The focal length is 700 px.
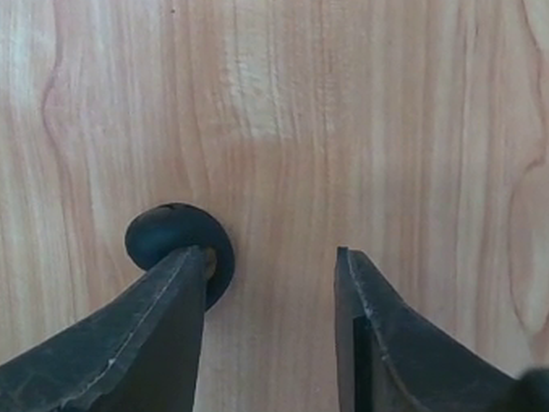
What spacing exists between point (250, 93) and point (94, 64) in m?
0.034

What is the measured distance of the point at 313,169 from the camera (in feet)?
0.522

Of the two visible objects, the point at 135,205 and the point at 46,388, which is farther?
the point at 135,205

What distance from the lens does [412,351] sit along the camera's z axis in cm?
8.8

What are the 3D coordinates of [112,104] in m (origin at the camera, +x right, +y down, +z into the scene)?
(-0.035, -0.022, 0.153)

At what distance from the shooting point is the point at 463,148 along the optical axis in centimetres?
15.9

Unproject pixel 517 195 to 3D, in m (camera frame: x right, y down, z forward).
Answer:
(0.058, -0.003, 0.163)

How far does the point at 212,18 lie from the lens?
149mm

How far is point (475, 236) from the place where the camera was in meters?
0.165

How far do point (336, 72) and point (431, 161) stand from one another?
0.100ft

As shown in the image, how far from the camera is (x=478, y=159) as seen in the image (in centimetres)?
16.0

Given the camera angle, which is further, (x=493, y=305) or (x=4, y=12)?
(x=493, y=305)

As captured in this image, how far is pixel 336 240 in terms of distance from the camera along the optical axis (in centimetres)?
16.4

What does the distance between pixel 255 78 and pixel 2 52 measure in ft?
0.178

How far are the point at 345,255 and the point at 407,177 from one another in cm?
2.9

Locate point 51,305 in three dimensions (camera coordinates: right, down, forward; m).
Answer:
(-0.052, 0.023, 0.165)

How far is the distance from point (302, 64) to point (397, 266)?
0.175 ft

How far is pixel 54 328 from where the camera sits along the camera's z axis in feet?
0.546

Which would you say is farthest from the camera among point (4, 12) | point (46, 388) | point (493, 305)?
point (493, 305)

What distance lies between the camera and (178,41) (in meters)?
0.150

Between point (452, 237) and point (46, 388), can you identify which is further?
point (452, 237)

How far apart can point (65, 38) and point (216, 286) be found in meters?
0.064

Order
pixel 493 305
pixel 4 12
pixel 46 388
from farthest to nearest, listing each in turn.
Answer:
pixel 493 305 > pixel 4 12 > pixel 46 388
